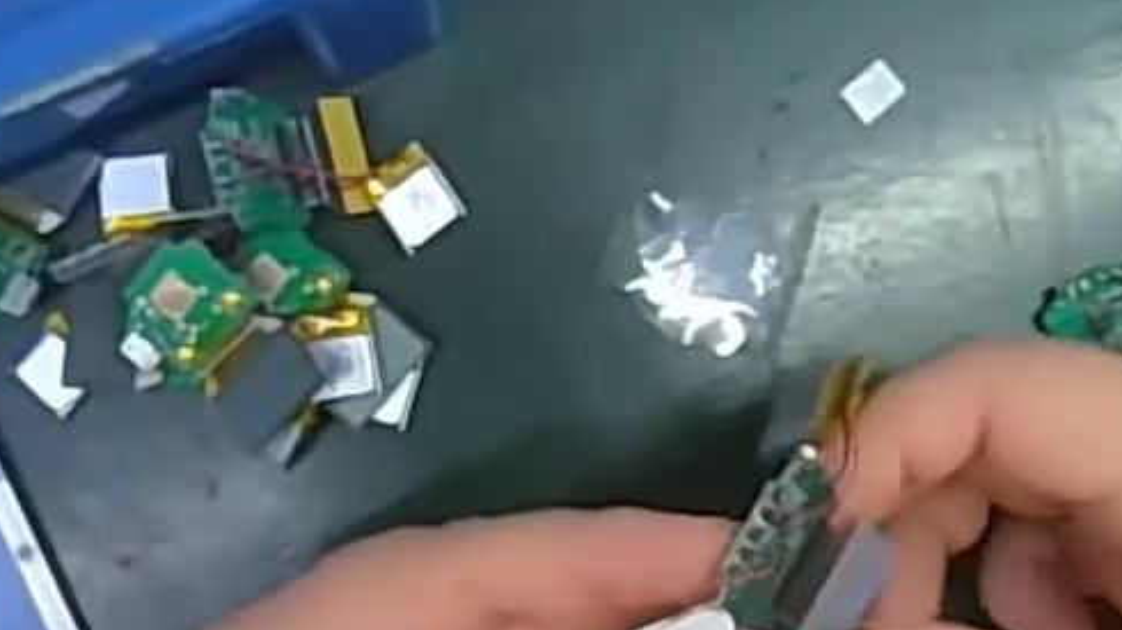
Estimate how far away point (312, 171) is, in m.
0.285
